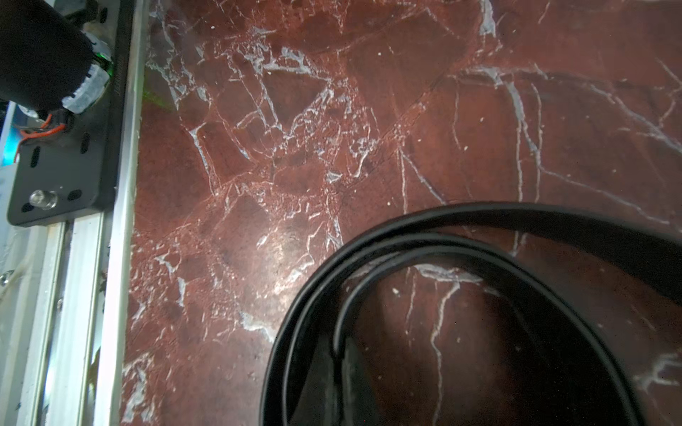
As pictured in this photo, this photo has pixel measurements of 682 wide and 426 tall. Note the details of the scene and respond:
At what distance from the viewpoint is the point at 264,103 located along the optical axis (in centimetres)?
15.8

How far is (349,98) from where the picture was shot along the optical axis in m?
0.147

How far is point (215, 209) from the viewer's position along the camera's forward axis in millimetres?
145

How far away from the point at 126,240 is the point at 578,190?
25.0 cm

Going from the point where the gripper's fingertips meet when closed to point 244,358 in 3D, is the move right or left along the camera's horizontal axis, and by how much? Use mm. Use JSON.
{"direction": "left", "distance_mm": 46}

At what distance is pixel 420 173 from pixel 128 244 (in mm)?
180

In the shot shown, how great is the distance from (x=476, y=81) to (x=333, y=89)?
0.082 meters

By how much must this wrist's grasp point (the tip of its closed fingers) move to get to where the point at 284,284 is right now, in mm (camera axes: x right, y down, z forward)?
(-27, -14, 31)

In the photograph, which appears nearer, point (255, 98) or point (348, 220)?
point (348, 220)

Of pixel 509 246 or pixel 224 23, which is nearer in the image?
pixel 509 246

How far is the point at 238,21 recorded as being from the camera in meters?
0.181

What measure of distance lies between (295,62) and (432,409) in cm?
19.5

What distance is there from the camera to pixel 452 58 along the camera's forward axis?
5.57 inches

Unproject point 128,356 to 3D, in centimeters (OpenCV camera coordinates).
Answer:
(-11.4, 7.6, 13.2)

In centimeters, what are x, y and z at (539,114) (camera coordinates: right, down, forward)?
(10.7, -4.6, 12.5)

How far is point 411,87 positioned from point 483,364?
137 mm

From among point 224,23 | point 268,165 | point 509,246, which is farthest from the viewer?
point 224,23

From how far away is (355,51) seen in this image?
155 mm

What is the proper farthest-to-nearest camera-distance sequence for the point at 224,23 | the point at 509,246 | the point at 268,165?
the point at 224,23
the point at 268,165
the point at 509,246

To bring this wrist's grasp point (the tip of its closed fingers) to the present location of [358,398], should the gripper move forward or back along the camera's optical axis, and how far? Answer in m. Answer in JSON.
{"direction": "back", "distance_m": 0.031}

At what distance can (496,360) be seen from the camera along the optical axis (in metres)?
0.103

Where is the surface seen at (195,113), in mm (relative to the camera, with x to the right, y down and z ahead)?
(-96, -62, 166)

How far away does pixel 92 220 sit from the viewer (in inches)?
6.20

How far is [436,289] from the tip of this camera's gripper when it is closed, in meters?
0.053

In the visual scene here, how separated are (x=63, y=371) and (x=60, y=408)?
1.7 centimetres

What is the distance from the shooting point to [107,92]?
0.171m
